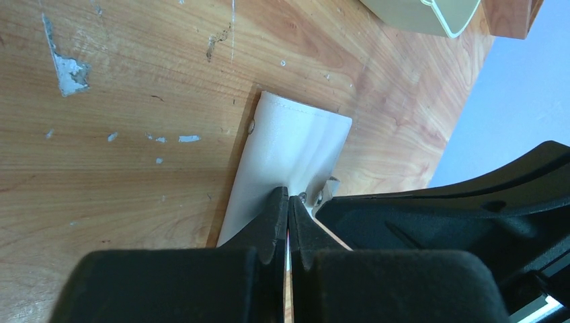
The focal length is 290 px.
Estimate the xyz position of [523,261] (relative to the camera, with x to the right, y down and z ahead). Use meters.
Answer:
(0.096, 0.040, 0.118)

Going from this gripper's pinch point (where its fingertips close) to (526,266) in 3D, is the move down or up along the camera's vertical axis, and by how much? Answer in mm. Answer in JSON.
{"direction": "down", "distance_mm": 23}

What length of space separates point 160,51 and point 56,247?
6.7 centimetres

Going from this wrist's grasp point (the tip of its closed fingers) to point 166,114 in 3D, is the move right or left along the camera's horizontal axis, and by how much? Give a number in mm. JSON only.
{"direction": "left", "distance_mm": 41}

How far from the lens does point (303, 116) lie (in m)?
0.14

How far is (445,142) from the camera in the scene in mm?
553

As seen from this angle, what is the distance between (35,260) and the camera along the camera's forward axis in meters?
0.08

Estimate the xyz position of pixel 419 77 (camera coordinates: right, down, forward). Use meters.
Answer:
(0.126, -0.084, 0.281)

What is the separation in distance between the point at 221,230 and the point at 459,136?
639 mm

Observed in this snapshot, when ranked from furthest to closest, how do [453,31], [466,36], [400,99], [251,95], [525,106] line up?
[525,106] > [466,36] > [400,99] > [453,31] > [251,95]

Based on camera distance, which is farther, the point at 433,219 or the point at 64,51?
the point at 433,219

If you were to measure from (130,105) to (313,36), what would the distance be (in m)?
0.09

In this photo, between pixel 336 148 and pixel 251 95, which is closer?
pixel 251 95

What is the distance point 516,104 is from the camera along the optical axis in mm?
575

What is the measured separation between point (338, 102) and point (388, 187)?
202mm

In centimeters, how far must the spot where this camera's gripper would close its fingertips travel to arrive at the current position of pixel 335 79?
7.6

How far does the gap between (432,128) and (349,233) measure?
324mm

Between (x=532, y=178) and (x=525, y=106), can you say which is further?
(x=525, y=106)

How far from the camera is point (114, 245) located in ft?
0.33

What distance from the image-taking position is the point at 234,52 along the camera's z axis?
0.355 feet

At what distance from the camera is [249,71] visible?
0.12 meters

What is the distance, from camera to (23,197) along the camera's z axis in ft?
0.25

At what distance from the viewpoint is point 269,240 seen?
0.09 meters

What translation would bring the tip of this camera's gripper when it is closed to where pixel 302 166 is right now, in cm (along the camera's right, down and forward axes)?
(0.7, -1.7, 0.7)

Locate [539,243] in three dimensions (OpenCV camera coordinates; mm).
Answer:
(102, 32, 117)

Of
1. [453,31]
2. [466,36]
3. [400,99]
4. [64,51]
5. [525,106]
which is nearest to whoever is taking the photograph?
[64,51]

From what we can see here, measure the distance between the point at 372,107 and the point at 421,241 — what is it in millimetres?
115
